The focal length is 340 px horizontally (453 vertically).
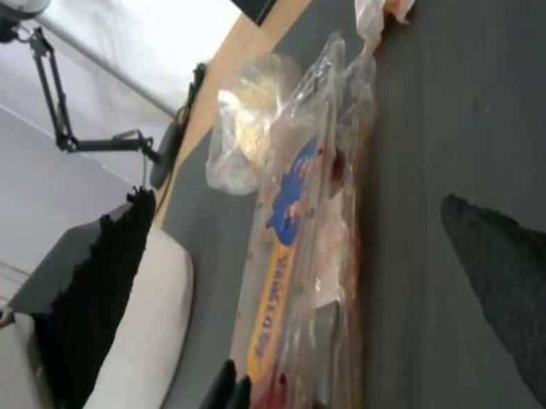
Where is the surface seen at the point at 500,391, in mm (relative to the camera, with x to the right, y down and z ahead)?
(91, 56, 138)

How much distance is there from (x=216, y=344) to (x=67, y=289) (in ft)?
0.945

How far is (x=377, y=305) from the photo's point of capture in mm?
200

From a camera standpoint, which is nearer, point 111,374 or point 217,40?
point 111,374

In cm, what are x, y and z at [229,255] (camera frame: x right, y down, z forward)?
(-4.8, 4.3, 38.5)

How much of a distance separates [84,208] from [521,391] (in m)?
1.308

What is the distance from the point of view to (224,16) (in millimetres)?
783

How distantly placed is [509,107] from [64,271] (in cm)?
19.6

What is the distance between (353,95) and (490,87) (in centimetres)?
8.5

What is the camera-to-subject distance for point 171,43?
873 millimetres

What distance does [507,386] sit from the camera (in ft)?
0.447

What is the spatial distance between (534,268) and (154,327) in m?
0.351

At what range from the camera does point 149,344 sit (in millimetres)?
361

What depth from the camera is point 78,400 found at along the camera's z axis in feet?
0.249

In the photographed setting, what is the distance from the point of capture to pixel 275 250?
230 mm

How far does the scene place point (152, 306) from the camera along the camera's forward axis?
0.367 metres

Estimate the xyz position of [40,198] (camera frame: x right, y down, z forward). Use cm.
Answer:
(-77.0, -1.4, 111.7)

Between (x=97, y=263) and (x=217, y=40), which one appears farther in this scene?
(x=217, y=40)

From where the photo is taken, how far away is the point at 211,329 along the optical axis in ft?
1.193

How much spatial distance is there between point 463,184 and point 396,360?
0.077 meters

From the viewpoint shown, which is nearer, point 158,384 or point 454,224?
point 454,224

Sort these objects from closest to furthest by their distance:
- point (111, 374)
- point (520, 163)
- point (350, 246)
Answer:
point (520, 163) → point (350, 246) → point (111, 374)

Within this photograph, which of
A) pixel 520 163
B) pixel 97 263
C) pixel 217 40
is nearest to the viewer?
pixel 97 263
